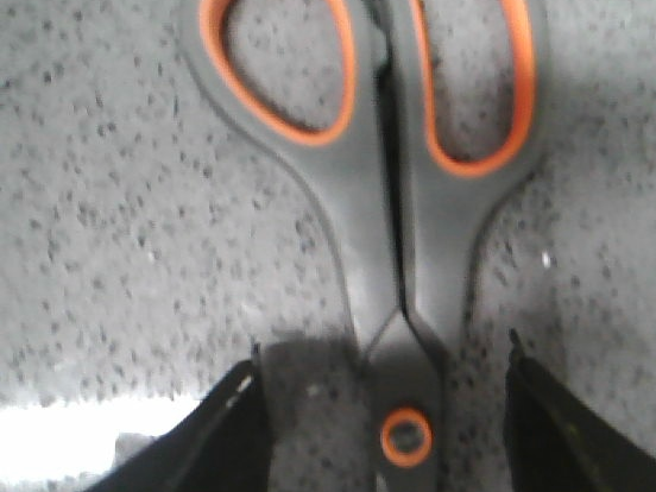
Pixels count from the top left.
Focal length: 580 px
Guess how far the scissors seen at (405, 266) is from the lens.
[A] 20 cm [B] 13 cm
[B] 13 cm
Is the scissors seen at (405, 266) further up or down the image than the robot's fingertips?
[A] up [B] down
[A] up
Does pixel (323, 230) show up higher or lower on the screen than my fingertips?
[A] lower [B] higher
[B] higher
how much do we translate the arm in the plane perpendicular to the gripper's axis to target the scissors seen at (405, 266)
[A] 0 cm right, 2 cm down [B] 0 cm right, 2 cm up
[B] 0 cm right, 2 cm up
